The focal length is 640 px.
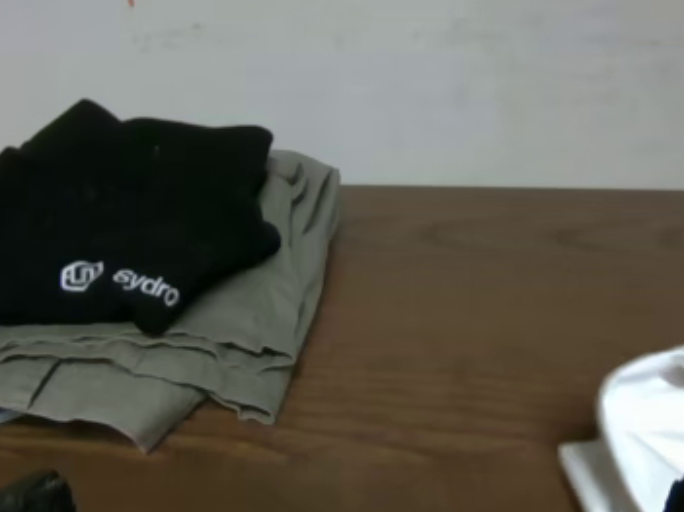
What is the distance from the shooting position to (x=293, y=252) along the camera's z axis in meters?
0.436

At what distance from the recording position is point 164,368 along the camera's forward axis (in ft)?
1.100

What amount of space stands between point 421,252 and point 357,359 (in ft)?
0.483

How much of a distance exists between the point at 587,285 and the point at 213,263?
0.893 ft

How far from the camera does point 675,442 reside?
27.2 cm

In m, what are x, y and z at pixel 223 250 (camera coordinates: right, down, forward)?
(-0.070, -0.003, 0.379)

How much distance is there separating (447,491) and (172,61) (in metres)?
0.444

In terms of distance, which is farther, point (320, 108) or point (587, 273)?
point (320, 108)

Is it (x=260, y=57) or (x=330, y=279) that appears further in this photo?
(x=260, y=57)

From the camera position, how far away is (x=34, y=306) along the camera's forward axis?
0.350 m

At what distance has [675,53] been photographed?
0.546 meters

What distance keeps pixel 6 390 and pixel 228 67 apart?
1.163ft

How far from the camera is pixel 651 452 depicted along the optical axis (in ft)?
0.874

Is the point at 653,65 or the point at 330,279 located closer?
the point at 330,279

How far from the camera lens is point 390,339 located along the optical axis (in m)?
0.406

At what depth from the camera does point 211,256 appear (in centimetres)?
37.0

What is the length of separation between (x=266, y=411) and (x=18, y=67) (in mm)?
429

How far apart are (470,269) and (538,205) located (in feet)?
0.477

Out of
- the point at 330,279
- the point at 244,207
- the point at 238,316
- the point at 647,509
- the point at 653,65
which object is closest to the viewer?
the point at 647,509

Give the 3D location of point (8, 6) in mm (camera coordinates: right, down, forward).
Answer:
(-283, -212, 558)

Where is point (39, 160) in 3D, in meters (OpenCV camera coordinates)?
(-0.195, -0.062, 0.422)

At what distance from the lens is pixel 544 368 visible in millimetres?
377

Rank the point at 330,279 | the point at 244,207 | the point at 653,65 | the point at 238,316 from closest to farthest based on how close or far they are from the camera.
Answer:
the point at 238,316 < the point at 244,207 < the point at 330,279 < the point at 653,65
